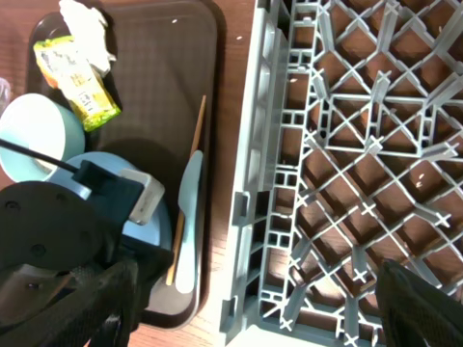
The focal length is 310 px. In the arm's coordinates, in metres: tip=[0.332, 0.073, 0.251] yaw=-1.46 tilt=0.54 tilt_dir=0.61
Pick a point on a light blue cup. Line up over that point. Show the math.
Light blue cup: at (154, 232)
Where the gripper would land: (323, 214)
Offset right in the image: about -0.192 m
Offset up in the image: about -0.025 m
Image right, in the arm's axes = (cos(yaw), sin(yaw)) = (cos(-1.46), sin(-1.46)) = (0.111, -0.994)
Image up, in the arm's axes = (-sin(yaw), cos(yaw)) = (0.994, 0.111)
Move = offset right * image right + offset up * image up = -0.192 * (0.111, -0.994) + (-0.025) * (0.994, 0.111) = (-0.046, 0.188) m
Goal = tip + move = (0.332, 0.073) + (-0.046, 0.188) = (0.286, 0.261) m
Distance to move = sqrt((-0.046)^2 + 0.188^2) = 0.194 m
Lined up before moving (within 0.02 m)? 0.194 >= 0.02, so no
